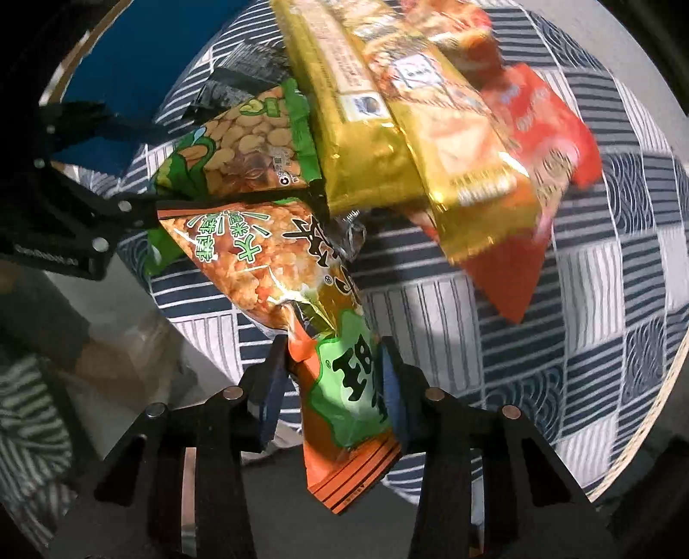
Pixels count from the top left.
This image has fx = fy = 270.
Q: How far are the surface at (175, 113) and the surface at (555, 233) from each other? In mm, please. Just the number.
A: 297
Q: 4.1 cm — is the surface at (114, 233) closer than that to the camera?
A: No
